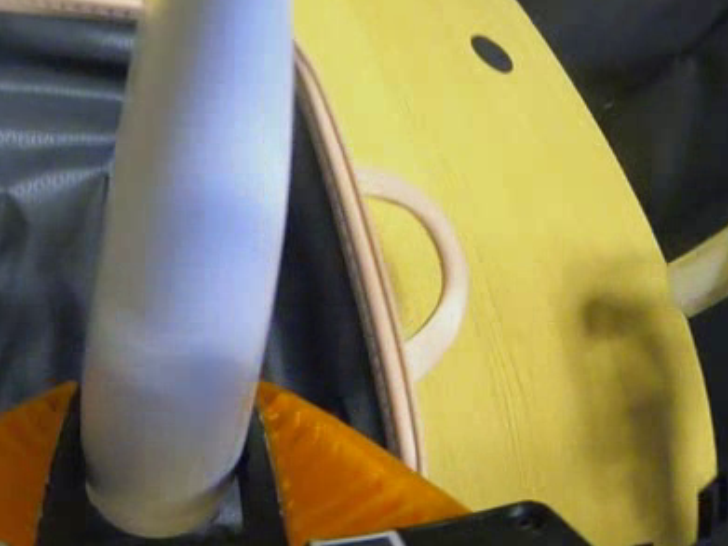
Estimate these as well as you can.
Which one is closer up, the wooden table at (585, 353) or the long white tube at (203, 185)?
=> The long white tube.
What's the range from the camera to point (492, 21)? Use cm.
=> About 59.3 cm.
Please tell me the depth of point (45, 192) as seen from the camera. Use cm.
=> About 23.6 cm.
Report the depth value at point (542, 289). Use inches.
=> About 16.9 in.
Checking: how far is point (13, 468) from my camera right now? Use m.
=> About 0.095 m.
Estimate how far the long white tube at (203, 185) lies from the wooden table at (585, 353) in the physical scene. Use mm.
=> About 412 mm.
